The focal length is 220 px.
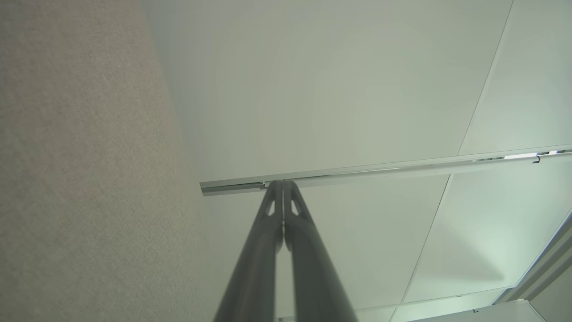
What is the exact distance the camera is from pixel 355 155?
0.721 metres

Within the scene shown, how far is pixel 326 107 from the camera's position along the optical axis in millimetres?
638

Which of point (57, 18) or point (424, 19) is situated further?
point (424, 19)

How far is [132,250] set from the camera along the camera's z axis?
20.8cm

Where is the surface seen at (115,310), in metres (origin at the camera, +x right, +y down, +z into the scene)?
(-0.146, 0.132, 0.181)

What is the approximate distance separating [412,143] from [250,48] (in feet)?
1.851

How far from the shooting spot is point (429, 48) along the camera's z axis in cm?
57.5

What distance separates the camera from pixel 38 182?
130mm

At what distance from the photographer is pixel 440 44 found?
572 mm

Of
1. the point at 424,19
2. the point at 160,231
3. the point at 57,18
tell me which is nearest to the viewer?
the point at 57,18

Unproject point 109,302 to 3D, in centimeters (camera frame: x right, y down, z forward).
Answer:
(-14.6, 12.1, 17.5)

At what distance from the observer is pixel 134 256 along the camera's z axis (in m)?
0.211

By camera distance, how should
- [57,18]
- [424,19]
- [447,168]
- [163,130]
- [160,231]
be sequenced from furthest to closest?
[447,168] → [424,19] → [163,130] → [160,231] → [57,18]

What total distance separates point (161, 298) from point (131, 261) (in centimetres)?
7.5

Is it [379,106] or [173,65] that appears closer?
[173,65]

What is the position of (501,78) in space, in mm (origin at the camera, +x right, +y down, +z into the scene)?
(627, -224, 619)

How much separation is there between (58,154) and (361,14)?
0.622 meters

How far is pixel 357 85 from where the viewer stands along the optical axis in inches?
24.19

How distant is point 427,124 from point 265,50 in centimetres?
53.0

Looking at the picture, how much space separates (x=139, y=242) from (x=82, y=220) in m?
0.072

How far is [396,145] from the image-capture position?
0.705m

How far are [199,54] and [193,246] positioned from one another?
0.457 meters

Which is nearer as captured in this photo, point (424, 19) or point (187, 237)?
point (187, 237)
